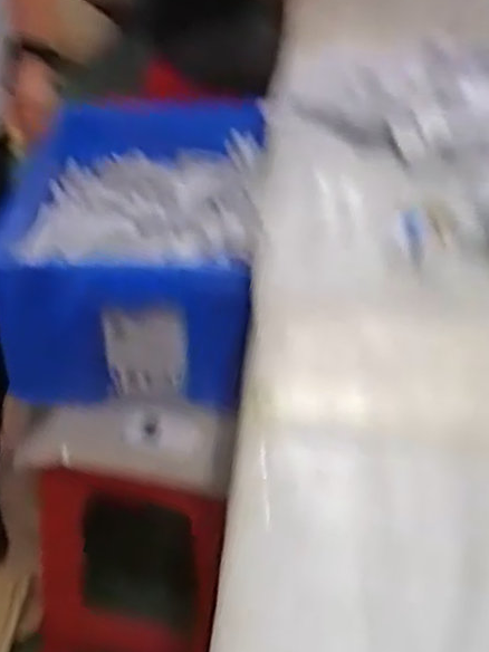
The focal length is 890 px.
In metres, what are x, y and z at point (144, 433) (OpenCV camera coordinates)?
(-0.130, 0.136, 1.147)

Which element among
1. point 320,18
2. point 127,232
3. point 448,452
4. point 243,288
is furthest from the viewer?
point 320,18

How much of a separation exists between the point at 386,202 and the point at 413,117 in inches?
7.64

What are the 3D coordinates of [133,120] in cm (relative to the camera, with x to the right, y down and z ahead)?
(-19.7, -36.5, 153.5)

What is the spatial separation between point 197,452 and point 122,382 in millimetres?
145

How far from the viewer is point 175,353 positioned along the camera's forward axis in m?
1.158

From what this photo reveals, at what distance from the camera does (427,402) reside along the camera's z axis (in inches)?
31.04

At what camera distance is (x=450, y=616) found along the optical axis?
62.0cm

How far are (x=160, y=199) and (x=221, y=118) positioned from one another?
7.95 inches

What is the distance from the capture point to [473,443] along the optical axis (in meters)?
0.759

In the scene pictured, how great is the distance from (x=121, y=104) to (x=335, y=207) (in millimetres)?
596

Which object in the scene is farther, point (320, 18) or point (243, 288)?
point (320, 18)

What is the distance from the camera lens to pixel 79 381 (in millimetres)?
1213

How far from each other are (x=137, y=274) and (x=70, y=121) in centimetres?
58.3

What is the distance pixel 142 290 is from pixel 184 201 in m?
0.280

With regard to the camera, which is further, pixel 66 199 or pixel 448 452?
pixel 66 199

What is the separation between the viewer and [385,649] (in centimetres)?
60.1

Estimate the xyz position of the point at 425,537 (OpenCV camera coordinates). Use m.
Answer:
(0.131, 0.155, 0.700)

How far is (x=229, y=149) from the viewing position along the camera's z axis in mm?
1479

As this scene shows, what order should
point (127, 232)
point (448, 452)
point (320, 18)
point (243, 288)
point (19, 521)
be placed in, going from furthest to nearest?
point (320, 18)
point (19, 521)
point (127, 232)
point (243, 288)
point (448, 452)

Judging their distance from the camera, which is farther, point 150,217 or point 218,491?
point 150,217

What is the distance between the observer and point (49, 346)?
1.194 m

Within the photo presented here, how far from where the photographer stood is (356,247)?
1.057 meters
